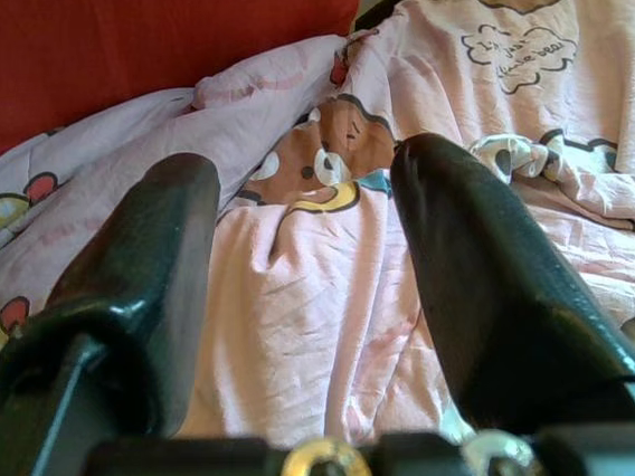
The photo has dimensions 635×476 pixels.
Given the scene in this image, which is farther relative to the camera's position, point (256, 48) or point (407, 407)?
point (256, 48)

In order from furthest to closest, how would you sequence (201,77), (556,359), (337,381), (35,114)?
(201,77), (35,114), (337,381), (556,359)

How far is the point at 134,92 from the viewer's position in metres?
0.461

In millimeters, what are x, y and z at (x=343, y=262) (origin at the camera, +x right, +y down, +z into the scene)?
(18, 17, 317)

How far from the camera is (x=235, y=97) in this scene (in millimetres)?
436

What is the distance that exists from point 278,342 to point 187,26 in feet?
1.063

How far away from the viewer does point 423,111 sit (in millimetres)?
492

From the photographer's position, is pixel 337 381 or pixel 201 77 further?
pixel 201 77

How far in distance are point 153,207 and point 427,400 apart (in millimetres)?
275

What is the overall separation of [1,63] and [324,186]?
278 millimetres

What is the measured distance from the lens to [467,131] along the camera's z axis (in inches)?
18.78

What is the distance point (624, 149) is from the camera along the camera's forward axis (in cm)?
47.1

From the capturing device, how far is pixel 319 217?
0.329 metres

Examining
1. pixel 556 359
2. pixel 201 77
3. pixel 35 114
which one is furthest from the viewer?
pixel 201 77

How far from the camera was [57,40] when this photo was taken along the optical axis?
0.343 meters

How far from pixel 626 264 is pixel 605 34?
1.258 ft

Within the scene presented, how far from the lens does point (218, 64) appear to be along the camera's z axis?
1.664 feet

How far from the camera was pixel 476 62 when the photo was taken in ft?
1.822

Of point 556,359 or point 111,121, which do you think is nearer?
point 556,359

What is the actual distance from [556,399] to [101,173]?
412mm

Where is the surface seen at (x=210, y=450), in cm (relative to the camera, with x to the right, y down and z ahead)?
(-1.2, 2.3, 4.9)

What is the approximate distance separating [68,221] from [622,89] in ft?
2.006

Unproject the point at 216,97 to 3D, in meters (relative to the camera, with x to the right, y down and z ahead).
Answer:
(-0.101, -0.139, 0.435)
